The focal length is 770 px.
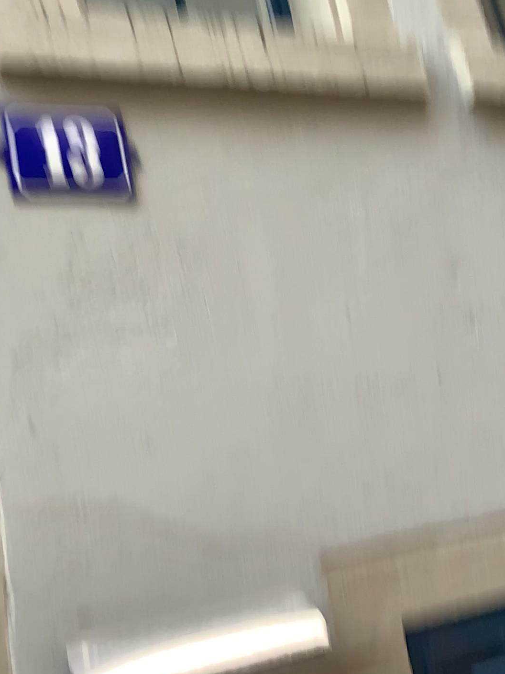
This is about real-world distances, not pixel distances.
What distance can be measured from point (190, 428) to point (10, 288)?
36 centimetres

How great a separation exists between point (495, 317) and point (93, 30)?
94 cm

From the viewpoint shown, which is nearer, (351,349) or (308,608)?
(308,608)

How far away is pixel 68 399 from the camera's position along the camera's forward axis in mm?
1173

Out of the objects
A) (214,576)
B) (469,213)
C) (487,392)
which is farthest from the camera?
(469,213)

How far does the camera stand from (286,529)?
49.1 inches

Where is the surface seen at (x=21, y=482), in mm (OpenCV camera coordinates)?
(-333, 209, 1110)

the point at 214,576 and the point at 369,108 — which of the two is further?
the point at 369,108

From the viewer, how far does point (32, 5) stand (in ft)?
4.42

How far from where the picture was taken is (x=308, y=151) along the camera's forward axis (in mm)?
1482

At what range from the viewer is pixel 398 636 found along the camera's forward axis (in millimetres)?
1273

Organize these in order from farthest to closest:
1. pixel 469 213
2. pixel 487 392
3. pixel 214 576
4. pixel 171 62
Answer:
1. pixel 469 213
2. pixel 487 392
3. pixel 171 62
4. pixel 214 576

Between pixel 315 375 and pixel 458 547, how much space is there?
15.6 inches

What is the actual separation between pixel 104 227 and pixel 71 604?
59 cm

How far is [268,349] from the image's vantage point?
133 cm

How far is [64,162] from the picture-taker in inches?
50.2

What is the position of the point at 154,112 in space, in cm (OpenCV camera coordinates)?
(-18, -40, 138)

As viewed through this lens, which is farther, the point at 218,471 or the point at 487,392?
the point at 487,392

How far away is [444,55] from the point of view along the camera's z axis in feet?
5.59

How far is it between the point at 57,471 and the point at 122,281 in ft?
1.06

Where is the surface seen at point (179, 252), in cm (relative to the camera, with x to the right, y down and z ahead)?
(-13, -14, 132)

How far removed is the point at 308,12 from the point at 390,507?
1.08m

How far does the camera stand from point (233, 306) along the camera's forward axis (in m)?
1.33
